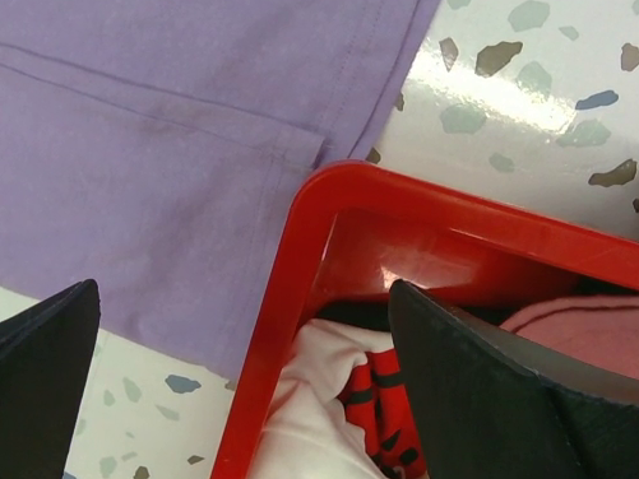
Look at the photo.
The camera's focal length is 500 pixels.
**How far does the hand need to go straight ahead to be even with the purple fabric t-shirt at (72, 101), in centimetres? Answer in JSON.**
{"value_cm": 12.5}

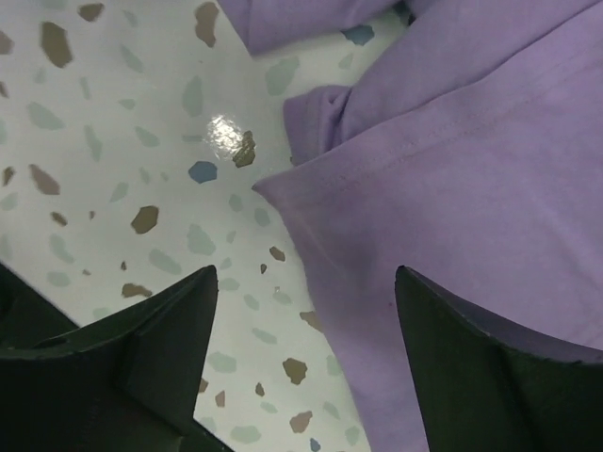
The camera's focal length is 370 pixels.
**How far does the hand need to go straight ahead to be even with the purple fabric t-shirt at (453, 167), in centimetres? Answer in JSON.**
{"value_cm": 5.7}

